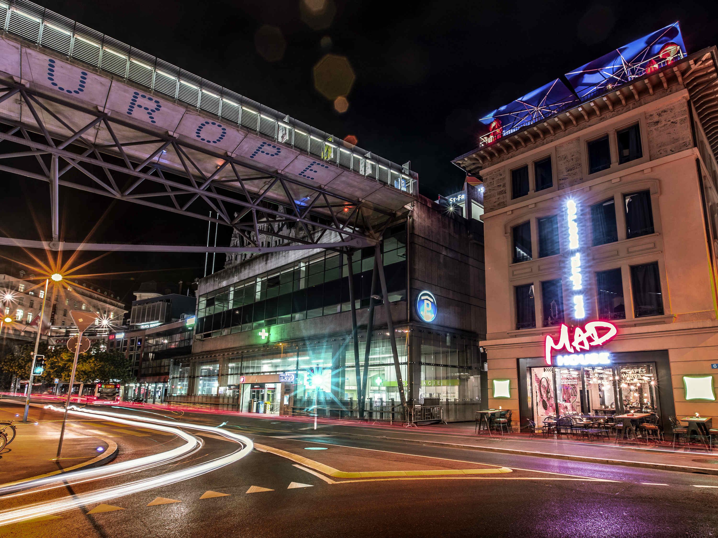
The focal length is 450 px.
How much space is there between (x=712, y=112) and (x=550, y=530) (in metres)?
26.1

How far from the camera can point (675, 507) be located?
284 inches

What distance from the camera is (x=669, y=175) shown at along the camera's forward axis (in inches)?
811

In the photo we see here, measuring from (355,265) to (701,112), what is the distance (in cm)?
2438

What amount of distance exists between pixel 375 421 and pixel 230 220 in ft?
56.5

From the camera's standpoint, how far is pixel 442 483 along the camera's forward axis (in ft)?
29.4

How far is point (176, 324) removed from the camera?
232ft

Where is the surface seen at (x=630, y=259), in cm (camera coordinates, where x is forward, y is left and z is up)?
(2098, -1269, 45)

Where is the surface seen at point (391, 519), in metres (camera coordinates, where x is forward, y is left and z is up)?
(6.37, -0.46, -3.56)

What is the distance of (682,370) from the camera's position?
18609mm

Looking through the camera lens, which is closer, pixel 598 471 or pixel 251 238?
pixel 598 471

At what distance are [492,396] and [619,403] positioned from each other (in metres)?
6.43

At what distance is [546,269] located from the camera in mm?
24094

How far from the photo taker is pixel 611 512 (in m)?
6.87

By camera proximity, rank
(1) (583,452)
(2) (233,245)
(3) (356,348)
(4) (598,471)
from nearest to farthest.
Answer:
(4) (598,471)
(1) (583,452)
(3) (356,348)
(2) (233,245)

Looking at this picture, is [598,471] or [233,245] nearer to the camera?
[598,471]

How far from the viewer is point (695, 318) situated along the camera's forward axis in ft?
61.0

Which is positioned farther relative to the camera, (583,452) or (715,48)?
(715,48)

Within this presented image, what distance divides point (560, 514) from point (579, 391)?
55.7 ft

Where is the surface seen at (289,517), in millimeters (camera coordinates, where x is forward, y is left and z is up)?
(6512, 1005, -3606)

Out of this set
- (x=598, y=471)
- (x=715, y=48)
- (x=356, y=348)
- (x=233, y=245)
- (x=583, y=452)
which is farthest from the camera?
(x=233, y=245)

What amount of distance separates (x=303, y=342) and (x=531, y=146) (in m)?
24.9

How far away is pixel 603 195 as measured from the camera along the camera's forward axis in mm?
22500
